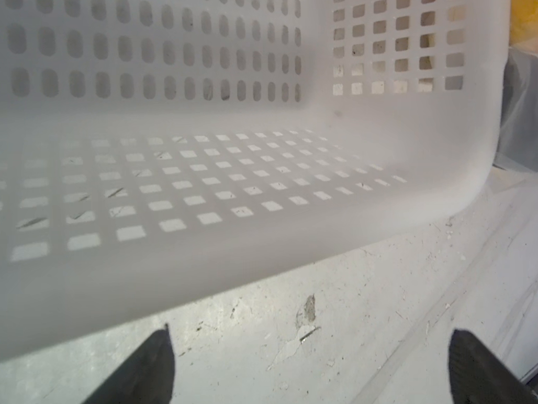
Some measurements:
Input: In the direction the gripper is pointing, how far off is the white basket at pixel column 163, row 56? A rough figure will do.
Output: 12 centimetres
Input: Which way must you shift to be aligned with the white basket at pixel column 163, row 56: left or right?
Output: left
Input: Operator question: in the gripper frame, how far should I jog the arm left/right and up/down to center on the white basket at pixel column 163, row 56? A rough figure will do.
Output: 7 centimetres left / 5 centimetres up
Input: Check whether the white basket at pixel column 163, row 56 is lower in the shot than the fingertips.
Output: no
